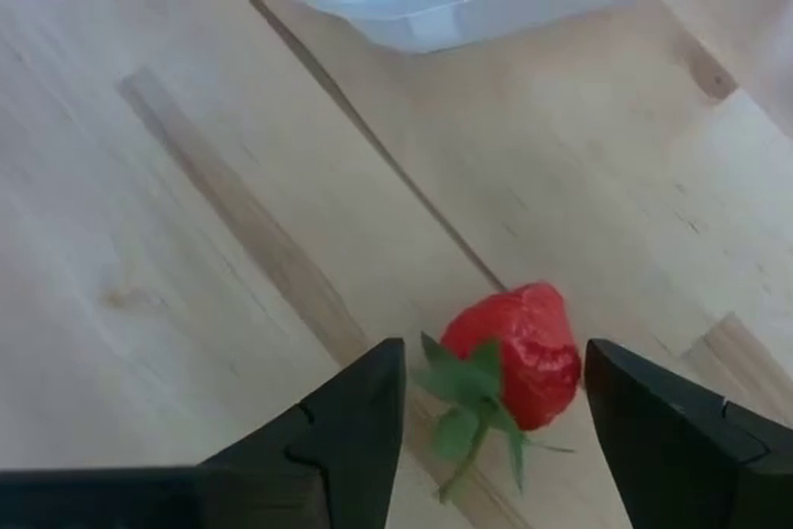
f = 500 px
The range from the camera to the strawberry at (503, 374) is 106 mm.
